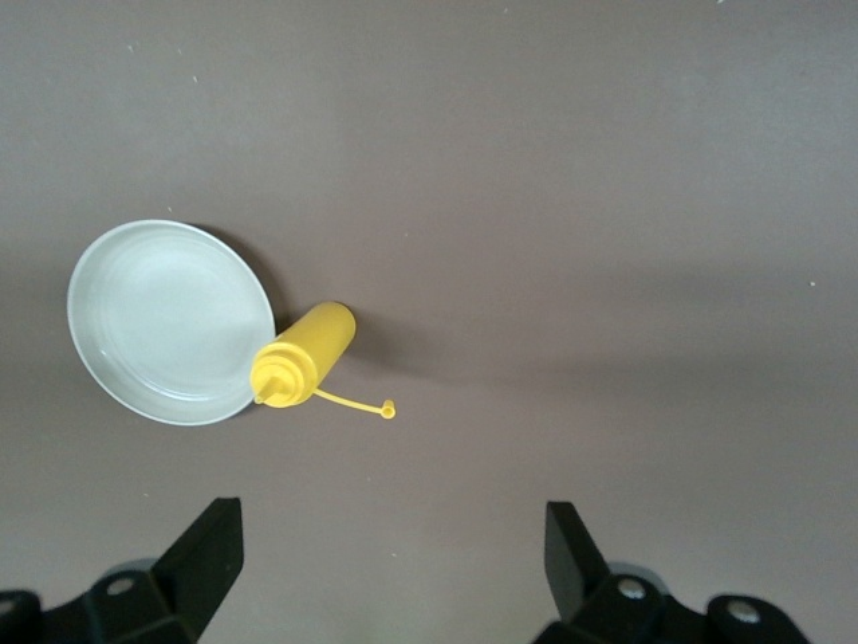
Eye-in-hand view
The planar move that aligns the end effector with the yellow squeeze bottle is 8.1cm to the left and 0.9cm up.
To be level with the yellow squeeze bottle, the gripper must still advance 18.1cm.
